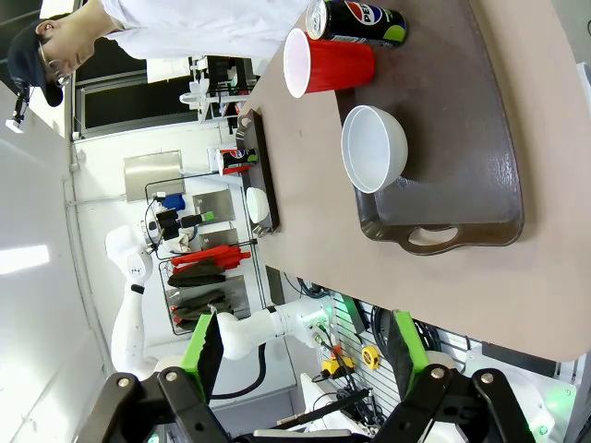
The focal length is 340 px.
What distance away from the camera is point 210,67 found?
287.1 centimetres

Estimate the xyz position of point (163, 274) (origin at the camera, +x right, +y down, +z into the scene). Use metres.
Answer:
(-1.895, 0.637, 4.384)

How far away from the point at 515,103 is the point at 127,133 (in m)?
4.834

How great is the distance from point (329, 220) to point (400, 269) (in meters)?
0.229

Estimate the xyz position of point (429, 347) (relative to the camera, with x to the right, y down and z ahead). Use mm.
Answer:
(269, 246, 631)

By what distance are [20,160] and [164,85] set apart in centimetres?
234.0

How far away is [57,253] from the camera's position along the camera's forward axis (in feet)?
10.815

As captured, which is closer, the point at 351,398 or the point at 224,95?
the point at 351,398

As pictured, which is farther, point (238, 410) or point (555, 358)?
point (238, 410)

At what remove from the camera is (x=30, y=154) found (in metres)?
2.825

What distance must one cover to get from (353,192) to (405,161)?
186 millimetres

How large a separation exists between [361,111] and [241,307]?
4592 mm

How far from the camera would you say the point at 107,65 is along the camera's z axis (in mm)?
3972

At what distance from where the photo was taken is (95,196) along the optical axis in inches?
158.97

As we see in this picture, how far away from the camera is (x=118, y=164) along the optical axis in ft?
13.507

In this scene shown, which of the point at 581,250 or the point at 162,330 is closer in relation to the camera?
the point at 581,250

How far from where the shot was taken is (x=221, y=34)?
2.234 ft

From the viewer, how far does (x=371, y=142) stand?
0.451m

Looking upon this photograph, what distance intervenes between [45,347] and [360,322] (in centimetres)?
336.1

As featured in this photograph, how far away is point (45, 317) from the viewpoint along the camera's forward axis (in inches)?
107.56

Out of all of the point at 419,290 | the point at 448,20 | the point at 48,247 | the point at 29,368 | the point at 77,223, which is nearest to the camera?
the point at 448,20

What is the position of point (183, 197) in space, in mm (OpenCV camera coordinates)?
(-1601, -424, 4401)

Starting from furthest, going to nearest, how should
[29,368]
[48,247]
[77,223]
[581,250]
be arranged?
[77,223], [48,247], [29,368], [581,250]
